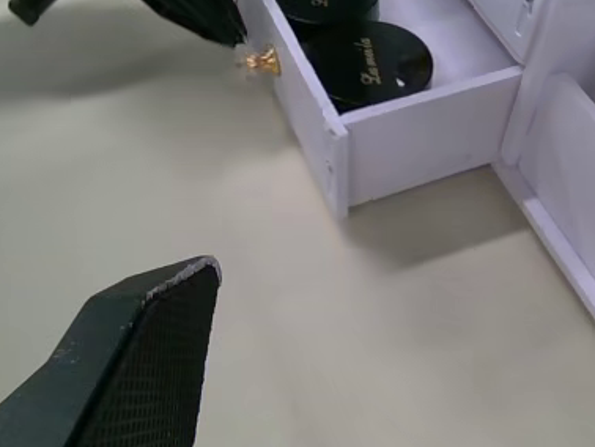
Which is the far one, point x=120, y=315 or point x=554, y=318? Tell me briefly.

Looks like point x=554, y=318.

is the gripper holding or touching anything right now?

No, the visible dark finger in the foreground isn't holding or touching anything.

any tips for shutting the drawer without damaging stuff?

Push gently and straight on the front panel, making sure the dark round items inside sit below the rim.

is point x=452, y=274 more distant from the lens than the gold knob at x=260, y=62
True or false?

False.

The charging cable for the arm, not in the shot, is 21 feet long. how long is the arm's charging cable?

The charging cable is 21 feet long.

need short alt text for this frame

Open white drawer with dark round items inside

